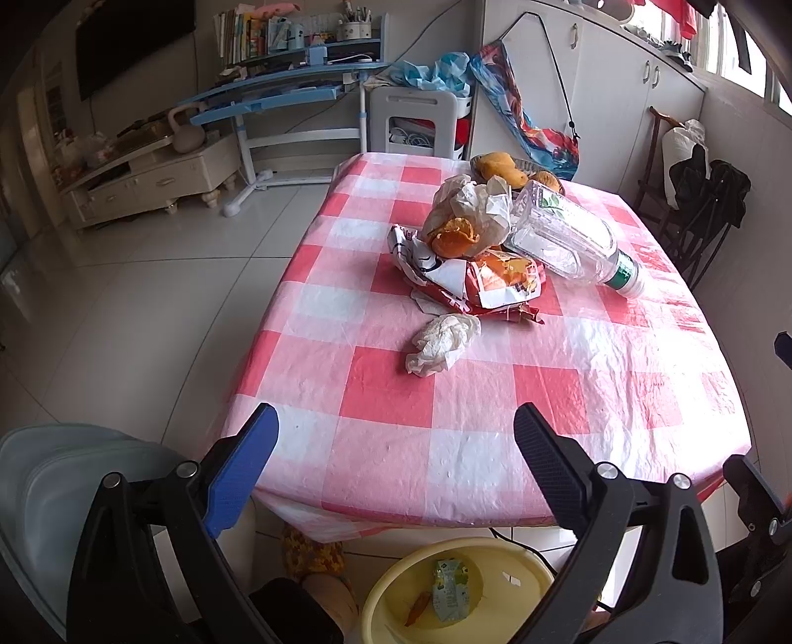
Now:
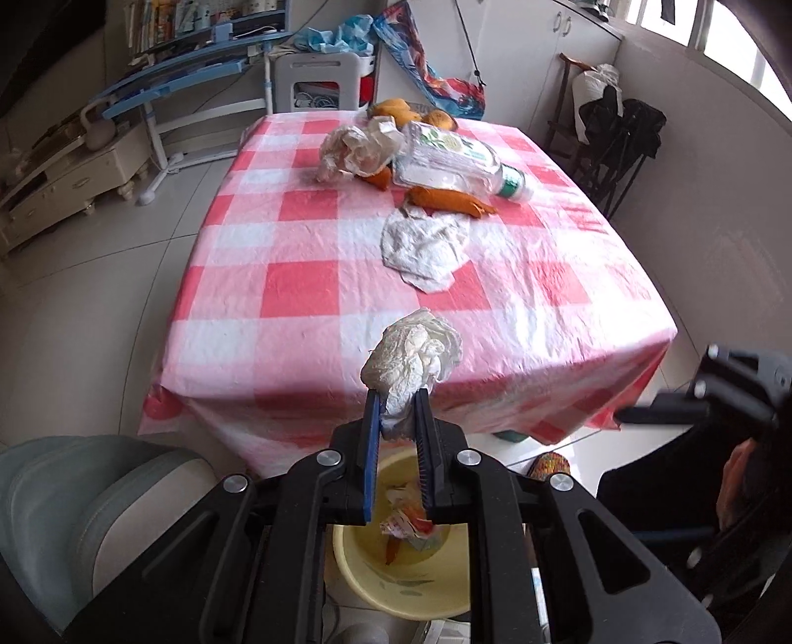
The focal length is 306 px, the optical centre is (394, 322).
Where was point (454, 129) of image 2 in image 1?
[563, 194]
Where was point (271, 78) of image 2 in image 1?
[366, 108]
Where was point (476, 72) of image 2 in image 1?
[571, 124]
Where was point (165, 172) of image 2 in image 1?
[252, 187]
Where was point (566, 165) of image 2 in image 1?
[656, 231]
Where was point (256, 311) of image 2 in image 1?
[336, 406]
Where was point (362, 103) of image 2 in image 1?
[457, 146]
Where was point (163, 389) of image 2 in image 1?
hidden
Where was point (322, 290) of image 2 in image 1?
[415, 393]
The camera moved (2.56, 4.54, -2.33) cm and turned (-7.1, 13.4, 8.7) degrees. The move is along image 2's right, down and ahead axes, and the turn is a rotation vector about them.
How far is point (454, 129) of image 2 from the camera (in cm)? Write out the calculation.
Match in image 1: (563, 194)
Lens distortion: too large to triangulate
Depth ≈ 40.6 cm
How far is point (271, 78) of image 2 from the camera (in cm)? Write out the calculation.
Match in image 1: (366, 108)
Lens distortion: too large to triangulate
Depth ≈ 86.1 cm
